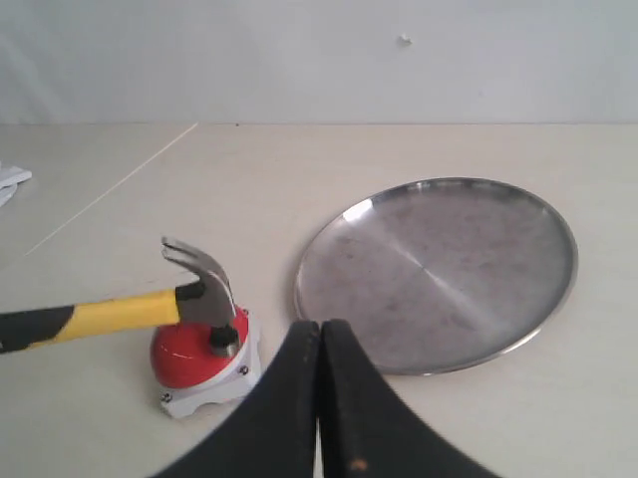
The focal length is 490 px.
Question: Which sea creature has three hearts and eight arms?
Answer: An octopus

Question: delta depth the plate at pixel (439, 263) vs the surface at (321, 419)? Answer in a sentence.
Answer: The difference in camera distance, the plate at pixel (439, 263) minus the surface at (321, 419), is 360 mm.

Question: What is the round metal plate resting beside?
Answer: It is next to a red dome-shaped button on a white base.

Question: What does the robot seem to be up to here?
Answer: Hitting a button with a tool

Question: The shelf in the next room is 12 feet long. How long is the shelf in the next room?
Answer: The shelf in the next room is 12 feet long.

Question: Depth of the surface at (194, 418) from the viewer? Answer in a sentence.
Answer: The camera sees the surface at (194, 418) at a depth of 424 mm.

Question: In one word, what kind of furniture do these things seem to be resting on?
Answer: Table

